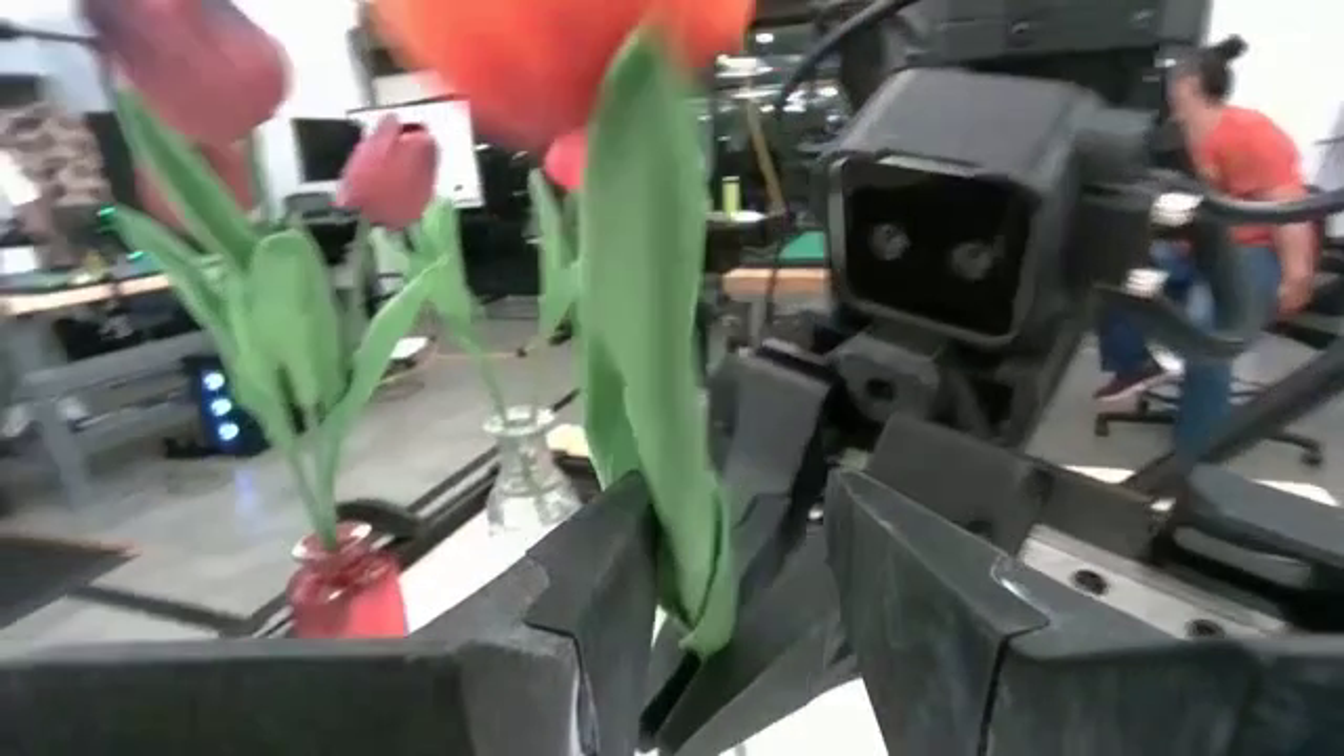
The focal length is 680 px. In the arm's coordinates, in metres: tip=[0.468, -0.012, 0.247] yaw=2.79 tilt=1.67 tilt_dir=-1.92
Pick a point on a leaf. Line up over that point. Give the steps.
Leaf: at (683, 578)
Going straight down, the gripper lands at: (744, 657)
Error right in the picture: about -0.010 m
Error up in the picture: about -0.013 m (as if seen from straight overhead; perspective puts the point's pixel above the landing spot)
Picture right, in the arm's axes = (cos(yaw), sin(yaw)) = (cos(2.79), sin(2.79)) = (-0.939, 0.344)
Picture up, in the arm's axes = (-sin(yaw), cos(yaw)) = (-0.344, -0.939)
Move = error right * picture right + error up * picture up = -0.010 * (-0.939, 0.344) + (-0.013) * (-0.344, -0.939) = (0.014, 0.009) m
Goal = tip + move = (0.468, -0.012) + (0.014, 0.009) = (0.482, -0.003) m
Distance to move = sqrt(0.014^2 + 0.009^2) = 0.017 m
Lined up before moving (within 0.02 m)? 0.017 < 0.02, so yes
